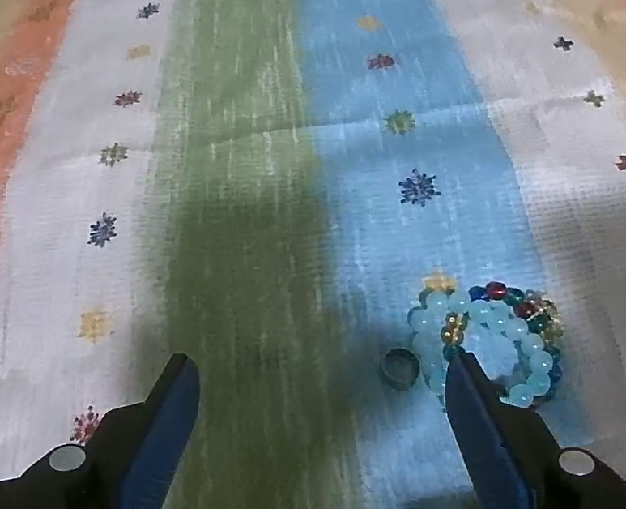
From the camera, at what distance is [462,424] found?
10.0 cm

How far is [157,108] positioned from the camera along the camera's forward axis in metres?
0.329

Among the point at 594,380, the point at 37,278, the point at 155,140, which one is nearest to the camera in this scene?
the point at 594,380

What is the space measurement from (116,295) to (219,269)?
60mm

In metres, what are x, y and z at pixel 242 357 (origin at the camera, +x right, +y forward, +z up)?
(-0.034, 0.236, -0.050)

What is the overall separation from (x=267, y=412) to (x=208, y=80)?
0.236 m

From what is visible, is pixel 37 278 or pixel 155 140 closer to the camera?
pixel 37 278

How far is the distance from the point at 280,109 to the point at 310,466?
8.63 inches

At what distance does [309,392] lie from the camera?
226mm

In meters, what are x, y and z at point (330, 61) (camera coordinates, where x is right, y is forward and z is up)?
(0.012, 0.336, 0.137)

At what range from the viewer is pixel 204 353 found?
0.239 meters

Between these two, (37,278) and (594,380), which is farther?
(37,278)

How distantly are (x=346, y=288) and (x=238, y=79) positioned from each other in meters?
0.179

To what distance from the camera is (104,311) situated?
0.836 feet

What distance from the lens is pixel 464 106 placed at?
303 millimetres

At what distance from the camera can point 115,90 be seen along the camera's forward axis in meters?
0.343

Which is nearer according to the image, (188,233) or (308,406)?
(308,406)

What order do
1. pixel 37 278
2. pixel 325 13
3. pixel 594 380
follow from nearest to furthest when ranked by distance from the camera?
1. pixel 594 380
2. pixel 37 278
3. pixel 325 13

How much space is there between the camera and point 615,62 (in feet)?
1.027

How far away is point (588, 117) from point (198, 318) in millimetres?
275

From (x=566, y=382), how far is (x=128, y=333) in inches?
8.83

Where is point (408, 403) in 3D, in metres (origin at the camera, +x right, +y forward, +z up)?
(0.044, 0.221, -0.069)

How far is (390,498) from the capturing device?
19.8 centimetres
